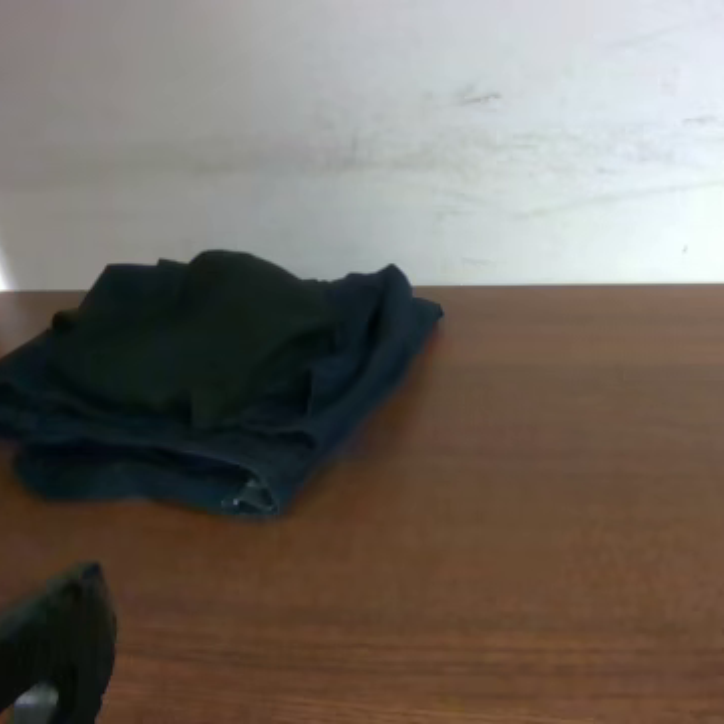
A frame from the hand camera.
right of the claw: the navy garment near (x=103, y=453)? No.
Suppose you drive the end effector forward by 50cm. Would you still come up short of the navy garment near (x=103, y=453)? No.
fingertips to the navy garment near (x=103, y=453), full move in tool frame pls 19.8cm to the left, then 14.7cm down, then 25.4cm forward.
